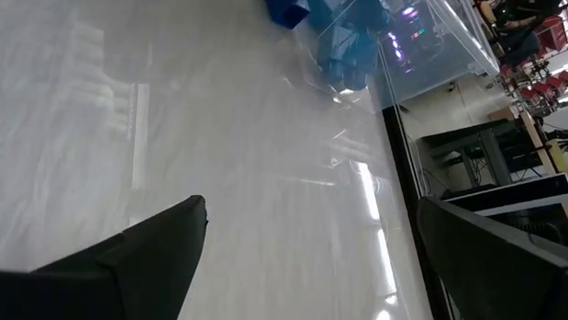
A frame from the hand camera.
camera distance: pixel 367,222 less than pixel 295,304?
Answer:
No
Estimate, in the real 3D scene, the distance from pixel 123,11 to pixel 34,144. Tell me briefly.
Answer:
Around 11.8 cm.
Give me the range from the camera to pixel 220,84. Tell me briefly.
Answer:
Roughly 25.3 cm.
